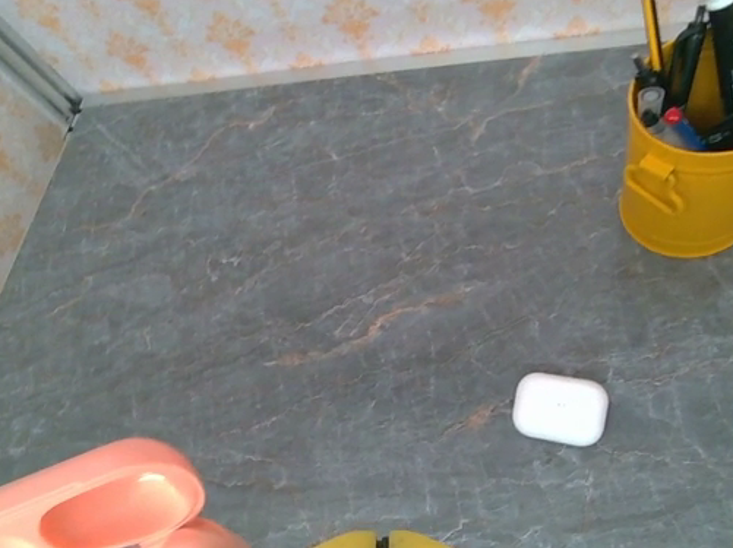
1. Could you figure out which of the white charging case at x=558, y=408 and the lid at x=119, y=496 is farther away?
The white charging case.
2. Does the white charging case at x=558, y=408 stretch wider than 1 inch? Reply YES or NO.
YES.
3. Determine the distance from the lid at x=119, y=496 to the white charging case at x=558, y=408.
Approximately 31.4 centimetres.
